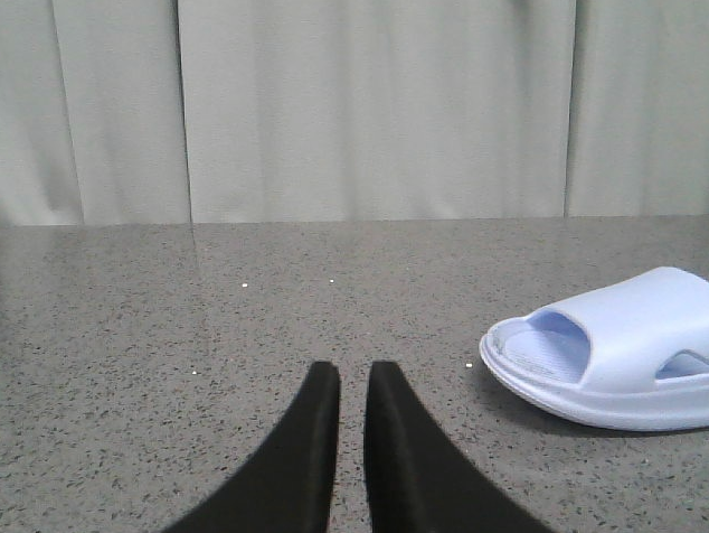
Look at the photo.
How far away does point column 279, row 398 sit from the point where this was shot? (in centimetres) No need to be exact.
31
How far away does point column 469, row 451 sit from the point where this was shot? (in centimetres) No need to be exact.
27
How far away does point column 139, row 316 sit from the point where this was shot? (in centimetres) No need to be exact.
41
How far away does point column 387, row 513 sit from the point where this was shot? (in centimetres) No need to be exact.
8
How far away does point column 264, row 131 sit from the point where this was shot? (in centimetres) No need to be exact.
60
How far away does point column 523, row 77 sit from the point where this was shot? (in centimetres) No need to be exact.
61
